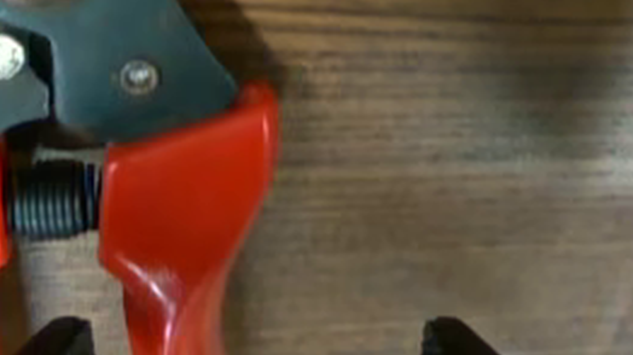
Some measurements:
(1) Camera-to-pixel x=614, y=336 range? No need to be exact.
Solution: Approximately 15 cm
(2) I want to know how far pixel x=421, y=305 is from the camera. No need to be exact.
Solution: Approximately 14 cm
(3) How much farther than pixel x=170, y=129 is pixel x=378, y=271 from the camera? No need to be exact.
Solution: Approximately 4 cm
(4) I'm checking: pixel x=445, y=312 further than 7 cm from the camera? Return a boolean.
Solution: True
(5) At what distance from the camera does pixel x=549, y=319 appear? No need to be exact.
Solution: Approximately 14 cm
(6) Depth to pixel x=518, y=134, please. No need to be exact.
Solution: Approximately 12 cm
